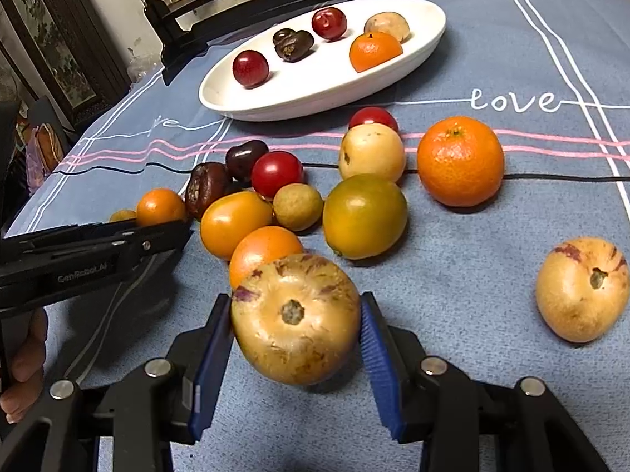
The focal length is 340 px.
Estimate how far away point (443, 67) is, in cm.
24.1
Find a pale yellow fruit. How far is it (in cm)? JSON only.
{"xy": [372, 147], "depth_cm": 16.7}
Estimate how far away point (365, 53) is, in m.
0.237
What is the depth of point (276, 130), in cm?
27.0
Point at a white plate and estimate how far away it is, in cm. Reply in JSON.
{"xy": [325, 89], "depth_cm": 21.5}
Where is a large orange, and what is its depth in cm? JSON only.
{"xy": [458, 154], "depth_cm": 13.9}
